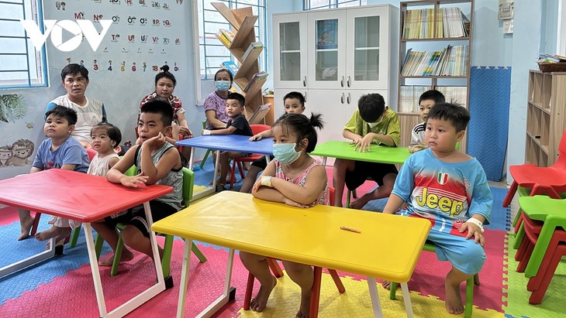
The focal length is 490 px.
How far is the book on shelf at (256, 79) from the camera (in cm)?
599.6
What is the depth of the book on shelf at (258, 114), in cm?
609.4
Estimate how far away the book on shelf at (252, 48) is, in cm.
597.7
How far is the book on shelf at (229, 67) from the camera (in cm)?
662.1
